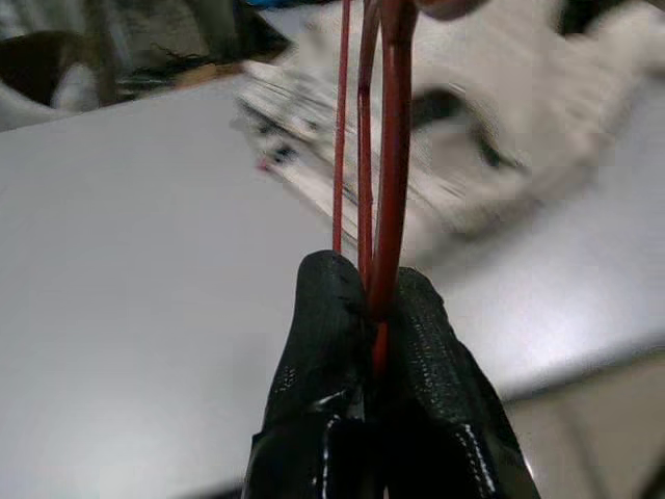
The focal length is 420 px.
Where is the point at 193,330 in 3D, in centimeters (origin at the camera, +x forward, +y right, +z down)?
(26.3, -8.7, 5.2)

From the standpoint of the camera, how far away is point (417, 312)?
71 millimetres

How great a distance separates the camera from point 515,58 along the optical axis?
30.4 centimetres

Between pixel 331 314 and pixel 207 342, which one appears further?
pixel 207 342

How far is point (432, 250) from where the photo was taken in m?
0.26

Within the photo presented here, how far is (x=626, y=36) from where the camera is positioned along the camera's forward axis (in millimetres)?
434

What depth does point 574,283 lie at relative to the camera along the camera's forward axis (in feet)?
0.81

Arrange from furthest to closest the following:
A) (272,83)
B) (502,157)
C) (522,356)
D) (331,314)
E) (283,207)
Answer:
1. (272,83)
2. (283,207)
3. (502,157)
4. (522,356)
5. (331,314)

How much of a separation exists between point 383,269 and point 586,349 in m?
0.19

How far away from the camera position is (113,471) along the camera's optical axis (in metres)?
0.20

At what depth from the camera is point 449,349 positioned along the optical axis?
0.07 meters

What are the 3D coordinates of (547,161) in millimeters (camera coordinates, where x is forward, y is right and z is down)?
(295, 150, -60)

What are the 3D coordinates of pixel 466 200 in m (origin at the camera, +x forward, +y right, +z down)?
(0.263, 0.083, -0.029)

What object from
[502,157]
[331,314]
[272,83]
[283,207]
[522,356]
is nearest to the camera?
[331,314]

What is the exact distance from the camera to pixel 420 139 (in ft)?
0.95

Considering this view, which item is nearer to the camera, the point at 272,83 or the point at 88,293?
the point at 88,293

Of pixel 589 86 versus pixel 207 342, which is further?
pixel 589 86

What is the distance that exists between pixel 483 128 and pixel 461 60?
0.06 meters

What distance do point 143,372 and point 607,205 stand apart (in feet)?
1.08

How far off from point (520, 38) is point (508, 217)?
14.3 cm

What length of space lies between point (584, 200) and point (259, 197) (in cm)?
26.8

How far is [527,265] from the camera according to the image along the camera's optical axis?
0.869ft

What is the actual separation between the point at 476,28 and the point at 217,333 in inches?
11.41
